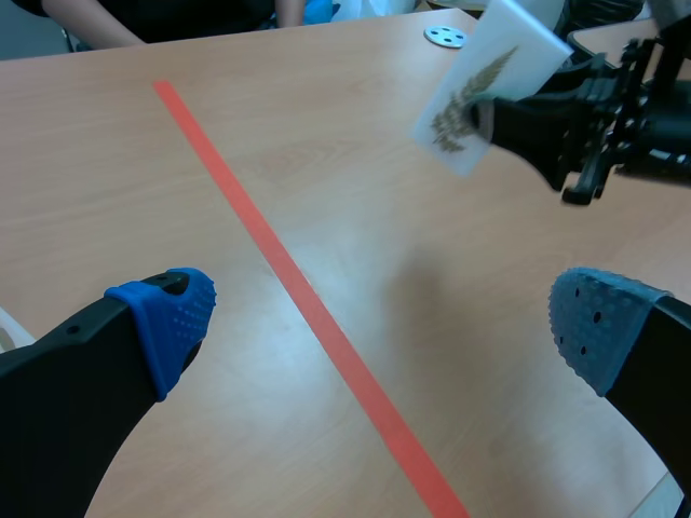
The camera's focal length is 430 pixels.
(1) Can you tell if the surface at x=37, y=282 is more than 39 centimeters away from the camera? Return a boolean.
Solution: False
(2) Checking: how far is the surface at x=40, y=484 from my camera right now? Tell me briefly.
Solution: Depth: 6.3 centimeters.
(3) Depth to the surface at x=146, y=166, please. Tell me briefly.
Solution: Maybe 39.2 centimeters.
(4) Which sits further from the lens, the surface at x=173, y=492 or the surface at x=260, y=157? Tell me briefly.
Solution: The surface at x=260, y=157 is farther.
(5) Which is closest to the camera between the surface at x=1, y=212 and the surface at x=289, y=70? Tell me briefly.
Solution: The surface at x=1, y=212 is closest.
